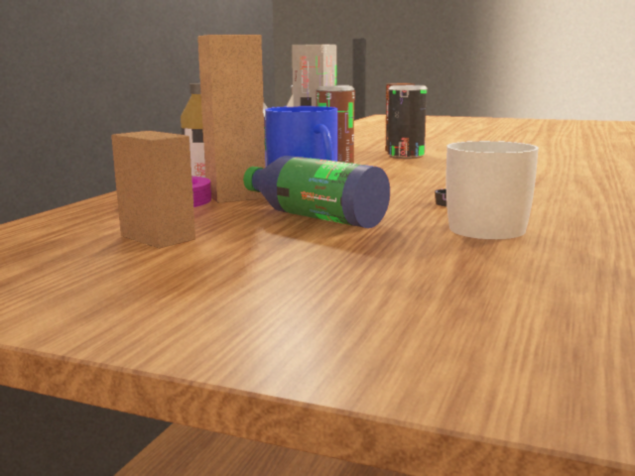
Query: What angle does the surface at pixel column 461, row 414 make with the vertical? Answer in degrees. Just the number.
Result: 90
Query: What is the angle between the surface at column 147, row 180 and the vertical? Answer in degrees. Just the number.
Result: 0
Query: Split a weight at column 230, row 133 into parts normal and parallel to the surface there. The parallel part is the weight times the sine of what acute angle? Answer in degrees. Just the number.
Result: 90
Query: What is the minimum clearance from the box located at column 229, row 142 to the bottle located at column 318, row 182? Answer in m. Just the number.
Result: 0.02
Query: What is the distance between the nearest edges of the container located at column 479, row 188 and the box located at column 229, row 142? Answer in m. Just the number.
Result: 0.25
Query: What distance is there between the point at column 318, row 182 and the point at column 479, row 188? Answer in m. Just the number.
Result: 0.17
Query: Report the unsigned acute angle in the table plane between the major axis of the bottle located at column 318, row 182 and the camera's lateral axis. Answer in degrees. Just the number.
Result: 41
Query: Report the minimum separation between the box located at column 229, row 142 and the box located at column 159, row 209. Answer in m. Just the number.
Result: 0.13
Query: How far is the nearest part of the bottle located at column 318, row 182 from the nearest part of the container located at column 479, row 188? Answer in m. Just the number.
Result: 0.06
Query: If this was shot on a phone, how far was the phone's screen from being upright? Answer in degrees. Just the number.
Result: 15
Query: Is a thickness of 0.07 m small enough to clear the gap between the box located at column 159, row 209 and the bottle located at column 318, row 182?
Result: yes
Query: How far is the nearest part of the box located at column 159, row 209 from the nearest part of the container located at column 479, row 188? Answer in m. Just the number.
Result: 0.25
